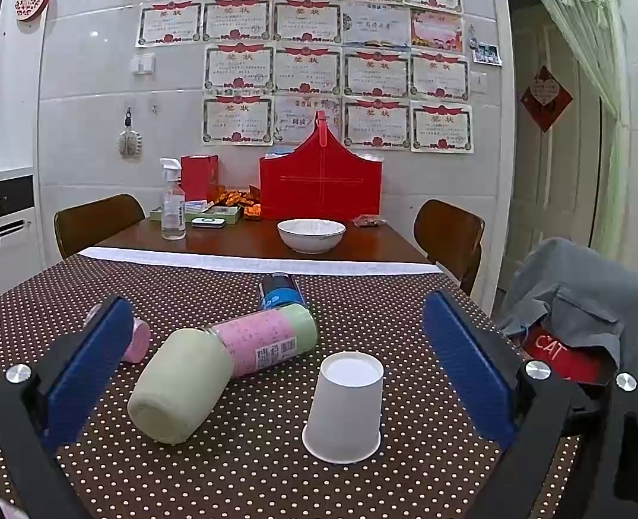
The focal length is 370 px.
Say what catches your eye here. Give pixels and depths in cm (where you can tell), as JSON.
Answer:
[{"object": "white paper cup", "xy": [345, 409], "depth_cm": 28.4}, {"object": "pale green cup", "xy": [181, 384], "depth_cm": 29.5}, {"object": "dotted brown tablecloth", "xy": [253, 491], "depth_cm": 25.9}, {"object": "pink-and-green bottle", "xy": [270, 339], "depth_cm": 40.8}, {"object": "blue-capped dark can", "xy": [281, 292], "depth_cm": 50.6}, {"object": "grey jacket", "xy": [591, 319]}]

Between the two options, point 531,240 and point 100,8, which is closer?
point 100,8

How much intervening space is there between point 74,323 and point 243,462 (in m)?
0.35

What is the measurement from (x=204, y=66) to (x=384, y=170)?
2.716ft

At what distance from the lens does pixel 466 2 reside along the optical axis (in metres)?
1.21

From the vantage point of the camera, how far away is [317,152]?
1.17 metres

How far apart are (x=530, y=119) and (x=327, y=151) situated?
1.73 m

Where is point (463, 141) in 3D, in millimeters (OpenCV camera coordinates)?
(617, -465, 1397)

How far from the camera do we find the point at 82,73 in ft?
3.90

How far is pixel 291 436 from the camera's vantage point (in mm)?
329

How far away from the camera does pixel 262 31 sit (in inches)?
47.52

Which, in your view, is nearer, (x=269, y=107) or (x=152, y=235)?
(x=152, y=235)

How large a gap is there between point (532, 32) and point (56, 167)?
9.494 ft

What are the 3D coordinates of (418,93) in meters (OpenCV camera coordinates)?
(0.412, -0.643, 1.325)

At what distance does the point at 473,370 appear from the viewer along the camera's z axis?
93 mm

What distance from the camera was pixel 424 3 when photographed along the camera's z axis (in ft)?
3.94

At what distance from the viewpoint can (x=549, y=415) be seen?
2.46 inches

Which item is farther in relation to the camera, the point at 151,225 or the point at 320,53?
the point at 320,53
